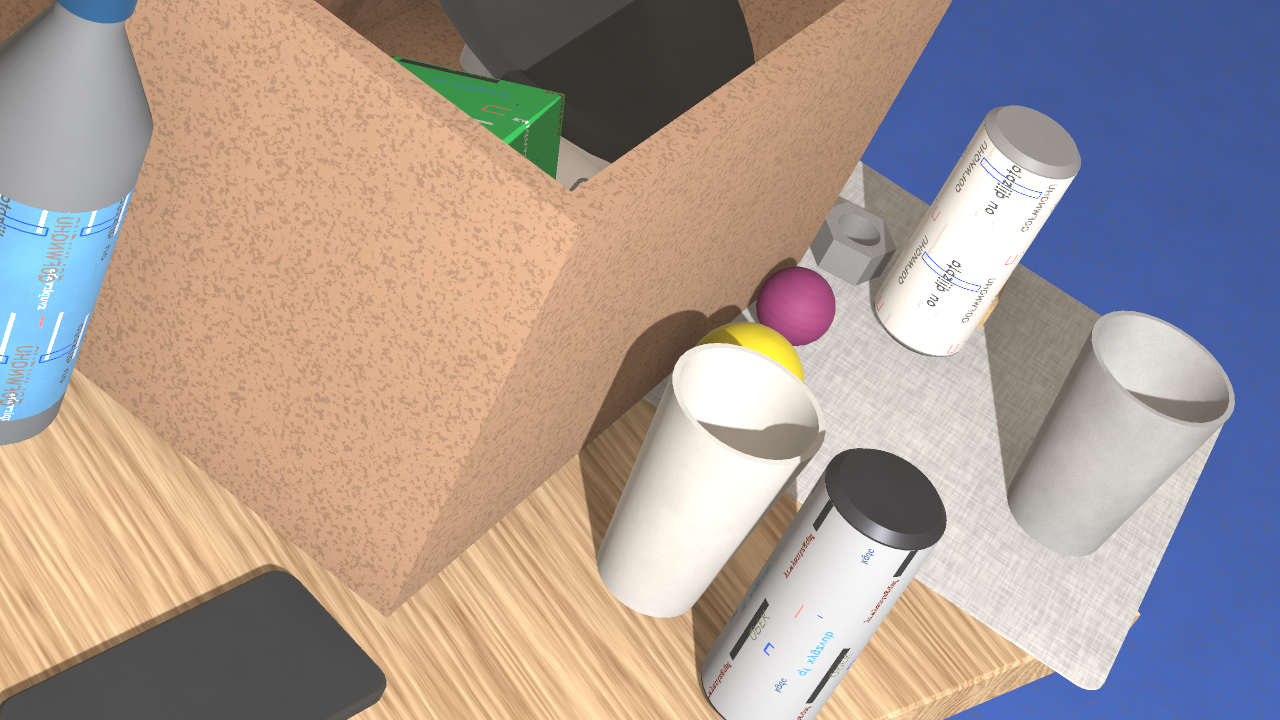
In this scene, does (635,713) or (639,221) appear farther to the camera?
(635,713)

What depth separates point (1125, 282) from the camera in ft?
8.691

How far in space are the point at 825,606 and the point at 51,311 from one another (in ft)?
1.063

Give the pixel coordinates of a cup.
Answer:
(705, 479)

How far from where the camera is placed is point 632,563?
3.422 ft

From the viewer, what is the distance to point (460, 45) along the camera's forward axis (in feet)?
4.277

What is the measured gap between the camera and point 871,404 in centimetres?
122.4

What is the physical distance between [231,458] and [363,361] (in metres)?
0.095

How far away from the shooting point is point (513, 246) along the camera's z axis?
2.891 feet

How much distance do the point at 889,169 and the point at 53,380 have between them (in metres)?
1.739

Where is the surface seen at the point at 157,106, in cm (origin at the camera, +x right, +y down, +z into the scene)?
(-18.6, -9.8, 94.1)

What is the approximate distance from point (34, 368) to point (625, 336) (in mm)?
245

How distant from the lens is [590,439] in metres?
1.118

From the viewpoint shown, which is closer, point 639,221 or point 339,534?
point 639,221

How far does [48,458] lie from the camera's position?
0.990 m

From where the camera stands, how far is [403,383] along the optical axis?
93.7 centimetres

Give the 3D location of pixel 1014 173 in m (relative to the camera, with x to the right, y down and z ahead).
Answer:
(0.182, -0.091, 1.190)

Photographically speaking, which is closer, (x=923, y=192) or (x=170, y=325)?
(x=170, y=325)

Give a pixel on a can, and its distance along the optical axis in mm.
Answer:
(977, 230), 1214 mm
